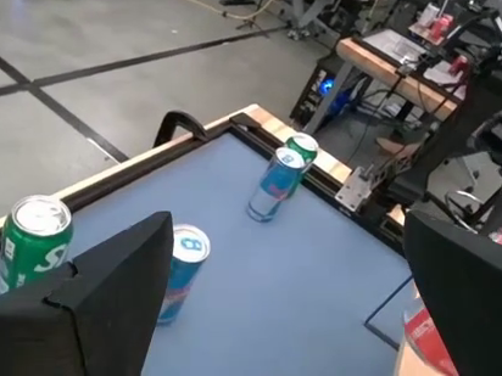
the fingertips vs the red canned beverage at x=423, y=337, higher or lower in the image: Higher
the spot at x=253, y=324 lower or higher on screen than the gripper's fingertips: Lower
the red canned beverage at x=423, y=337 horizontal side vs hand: Right
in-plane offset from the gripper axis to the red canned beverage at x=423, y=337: 12.8 cm right, then 18.9 cm down
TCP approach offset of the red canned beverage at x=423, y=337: 15.3 cm
